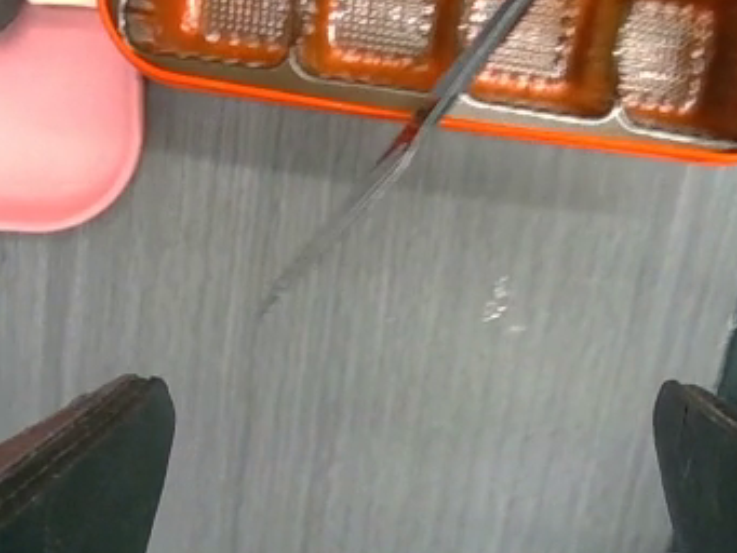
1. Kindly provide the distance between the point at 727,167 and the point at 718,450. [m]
The direct distance between the point at 727,167 and the point at 718,450 works out to 0.181 m.
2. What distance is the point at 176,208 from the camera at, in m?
Relative to the camera, the point at 176,208 sits at a depth of 0.279 m.
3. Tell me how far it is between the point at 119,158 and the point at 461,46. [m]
In the real scene, the point at 119,158 and the point at 461,46 are separated by 0.111 m, point to point.
